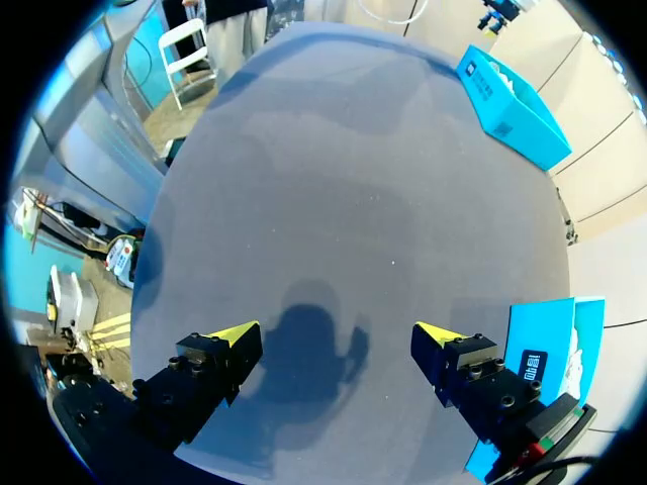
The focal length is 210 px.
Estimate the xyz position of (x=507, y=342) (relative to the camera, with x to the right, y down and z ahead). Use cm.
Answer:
(30.0, 16.5, 25.9)

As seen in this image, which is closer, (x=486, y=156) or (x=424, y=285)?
(x=424, y=285)

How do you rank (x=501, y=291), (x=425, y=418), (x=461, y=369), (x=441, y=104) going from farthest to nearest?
(x=441, y=104)
(x=501, y=291)
(x=425, y=418)
(x=461, y=369)

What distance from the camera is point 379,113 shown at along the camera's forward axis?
1.128ft

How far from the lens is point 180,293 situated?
235 mm

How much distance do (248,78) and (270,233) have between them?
1.349 ft

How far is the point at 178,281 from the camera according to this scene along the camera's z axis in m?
0.24

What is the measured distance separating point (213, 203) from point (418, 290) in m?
0.32

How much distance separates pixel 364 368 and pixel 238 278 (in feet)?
0.65

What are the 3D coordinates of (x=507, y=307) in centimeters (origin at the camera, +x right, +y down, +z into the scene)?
(30.1, 10.5, 27.7)

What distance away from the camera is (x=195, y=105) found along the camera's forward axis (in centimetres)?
124.8

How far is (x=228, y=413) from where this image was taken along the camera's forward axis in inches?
7.93

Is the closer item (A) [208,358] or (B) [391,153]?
(A) [208,358]

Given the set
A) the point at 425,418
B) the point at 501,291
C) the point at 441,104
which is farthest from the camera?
the point at 441,104

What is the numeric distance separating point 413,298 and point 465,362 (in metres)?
0.21

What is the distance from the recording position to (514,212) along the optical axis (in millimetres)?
327

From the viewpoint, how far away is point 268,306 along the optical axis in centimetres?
24.7

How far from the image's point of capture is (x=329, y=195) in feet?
0.95

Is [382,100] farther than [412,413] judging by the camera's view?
Yes

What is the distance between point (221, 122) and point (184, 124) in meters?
1.57

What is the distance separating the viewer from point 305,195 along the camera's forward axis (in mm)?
287

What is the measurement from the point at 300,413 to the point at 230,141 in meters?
0.43

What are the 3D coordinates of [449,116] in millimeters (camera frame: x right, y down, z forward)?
(256, -304, 372)
